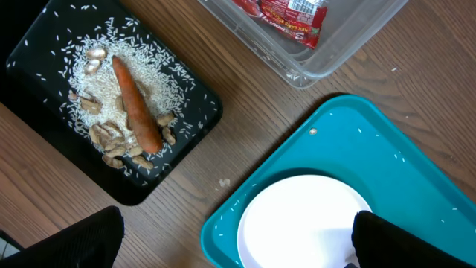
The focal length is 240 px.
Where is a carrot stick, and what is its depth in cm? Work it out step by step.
Position in the image: (143, 123)
Endpoints: (112, 59), (155, 152)
Size in pixels = √((155 − 112)² + (152 − 59)²) = 102 px
Real size ≈ 13.1 cm
Distance from the camera = focal length × real size / size in pixels = 240 × 13.1 / 102 = 30.8 cm
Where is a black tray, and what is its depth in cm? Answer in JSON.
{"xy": [25, 89], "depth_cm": 32.2}
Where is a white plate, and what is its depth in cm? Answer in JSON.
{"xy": [294, 228], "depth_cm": 33.5}
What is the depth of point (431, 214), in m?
0.329
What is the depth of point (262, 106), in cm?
31.6
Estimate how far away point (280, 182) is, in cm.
31.6
